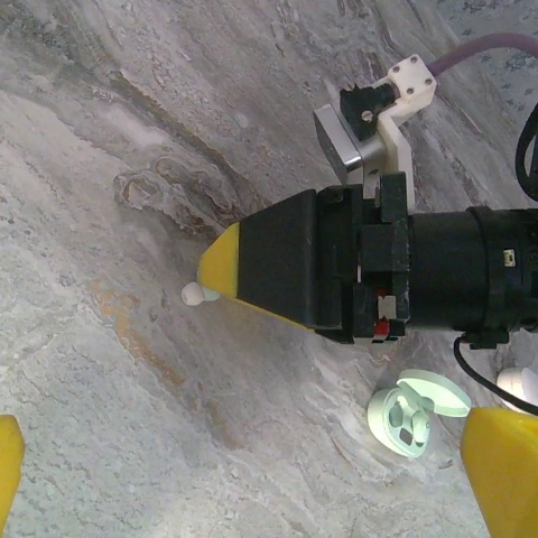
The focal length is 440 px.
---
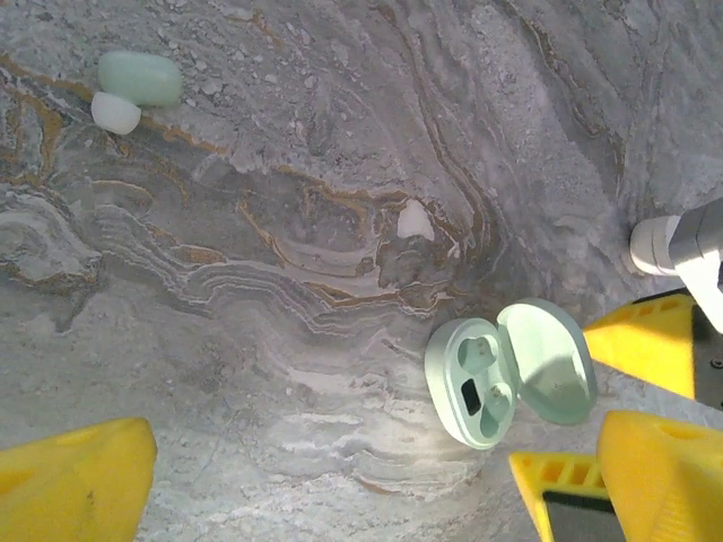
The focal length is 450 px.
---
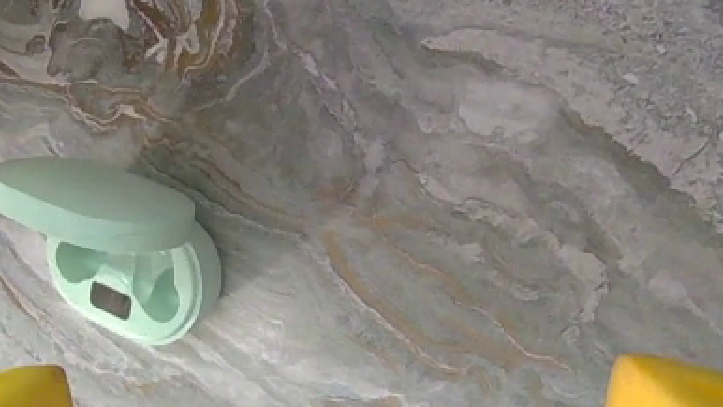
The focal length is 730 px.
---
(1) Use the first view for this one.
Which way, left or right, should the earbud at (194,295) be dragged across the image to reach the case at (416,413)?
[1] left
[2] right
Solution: 2
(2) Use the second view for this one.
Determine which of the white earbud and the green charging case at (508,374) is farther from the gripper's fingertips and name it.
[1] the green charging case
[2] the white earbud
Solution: 1
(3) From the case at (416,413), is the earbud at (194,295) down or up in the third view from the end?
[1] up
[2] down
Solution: 1
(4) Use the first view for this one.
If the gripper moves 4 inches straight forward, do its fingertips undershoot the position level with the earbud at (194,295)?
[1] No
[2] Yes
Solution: 2
